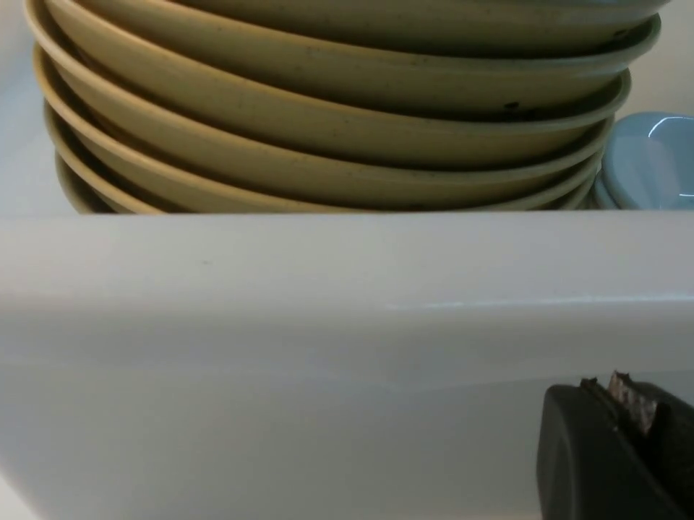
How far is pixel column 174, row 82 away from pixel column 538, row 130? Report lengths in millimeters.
Roughly 100 millimeters.
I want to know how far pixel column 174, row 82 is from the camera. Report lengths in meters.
0.173 meters.
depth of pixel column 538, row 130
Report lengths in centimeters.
I'd say 18.2 centimeters.
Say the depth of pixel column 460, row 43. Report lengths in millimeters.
Around 162 millimeters.
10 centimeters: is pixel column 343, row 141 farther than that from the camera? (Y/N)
Y
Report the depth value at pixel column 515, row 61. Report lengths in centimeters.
Pixel column 515, row 61 sits about 16.7 centimeters away.
